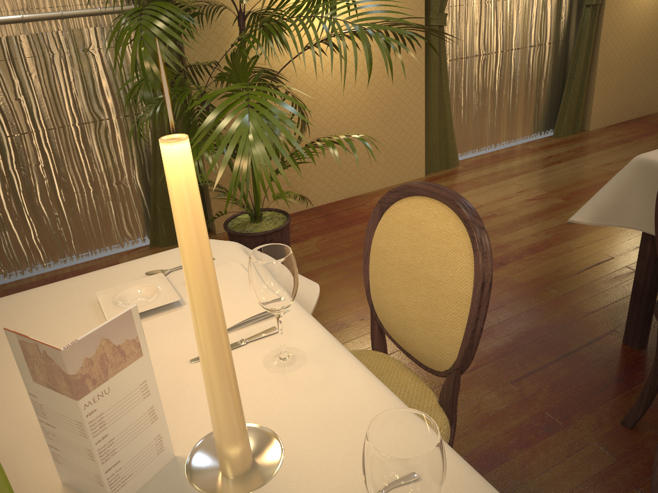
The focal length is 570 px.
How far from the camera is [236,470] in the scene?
40 centimetres

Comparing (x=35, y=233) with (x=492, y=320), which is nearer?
(x=492, y=320)

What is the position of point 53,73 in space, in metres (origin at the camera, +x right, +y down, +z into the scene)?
(-1.45, -0.91, 3.00)

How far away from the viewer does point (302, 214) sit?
3.76 metres

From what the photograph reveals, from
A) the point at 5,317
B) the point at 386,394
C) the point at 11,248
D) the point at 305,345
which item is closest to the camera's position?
the point at 386,394

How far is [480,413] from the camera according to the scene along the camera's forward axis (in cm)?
198

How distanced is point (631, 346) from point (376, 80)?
2310 millimetres

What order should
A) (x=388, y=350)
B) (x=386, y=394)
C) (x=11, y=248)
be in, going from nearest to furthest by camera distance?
(x=386, y=394) → (x=388, y=350) → (x=11, y=248)

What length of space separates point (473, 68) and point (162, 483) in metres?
4.17

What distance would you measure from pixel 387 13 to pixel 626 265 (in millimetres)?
2095

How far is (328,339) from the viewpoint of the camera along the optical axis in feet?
3.72

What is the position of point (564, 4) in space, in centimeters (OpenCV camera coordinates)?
(192, -197, 464)

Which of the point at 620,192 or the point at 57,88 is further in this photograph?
the point at 57,88

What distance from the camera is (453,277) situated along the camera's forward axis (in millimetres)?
1246

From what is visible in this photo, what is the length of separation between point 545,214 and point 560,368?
1526 millimetres

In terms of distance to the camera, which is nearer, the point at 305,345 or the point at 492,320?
the point at 305,345

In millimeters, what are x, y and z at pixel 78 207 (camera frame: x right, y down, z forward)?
(-1435, -223, 3268)

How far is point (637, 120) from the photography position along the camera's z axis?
5249mm

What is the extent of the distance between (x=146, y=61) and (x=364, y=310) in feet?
4.58

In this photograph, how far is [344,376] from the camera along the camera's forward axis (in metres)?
1.02

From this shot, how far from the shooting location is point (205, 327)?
13.7 inches

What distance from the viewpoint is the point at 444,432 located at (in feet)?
4.27

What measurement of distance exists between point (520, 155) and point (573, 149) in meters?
0.44
